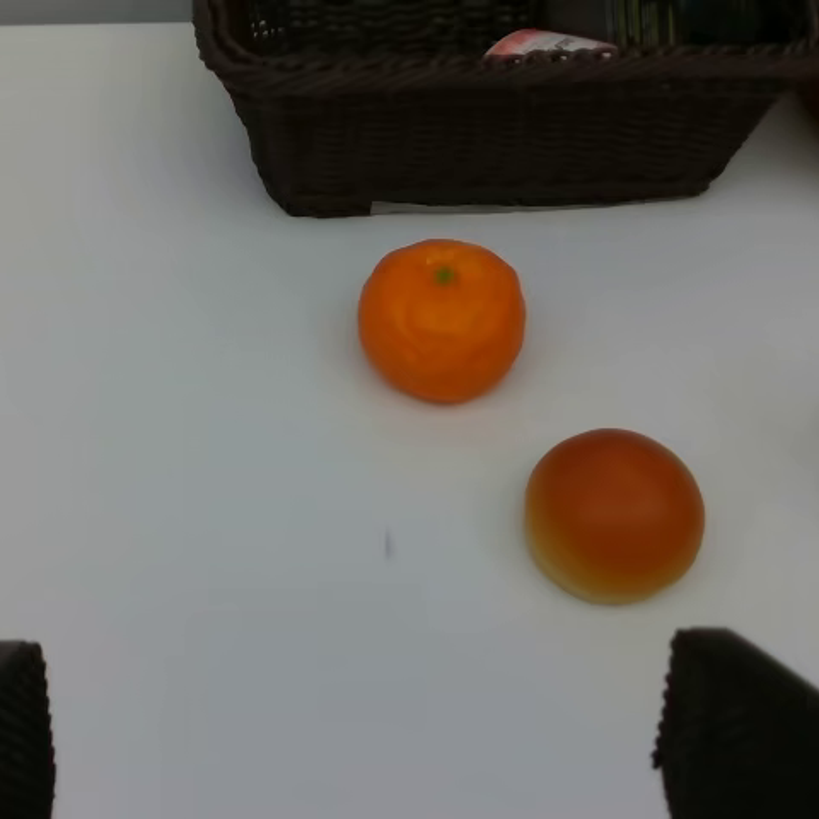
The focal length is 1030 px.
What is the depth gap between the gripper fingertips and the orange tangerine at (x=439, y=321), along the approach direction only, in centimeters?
29.1 centimeters
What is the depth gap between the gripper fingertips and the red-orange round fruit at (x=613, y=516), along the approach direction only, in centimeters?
21.1 centimeters
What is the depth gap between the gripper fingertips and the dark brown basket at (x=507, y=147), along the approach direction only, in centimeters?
37.6 centimeters
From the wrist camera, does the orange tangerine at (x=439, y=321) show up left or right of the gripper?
right
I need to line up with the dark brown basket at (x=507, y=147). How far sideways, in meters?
right 0.080 meters
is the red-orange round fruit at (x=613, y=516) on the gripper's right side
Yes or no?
yes
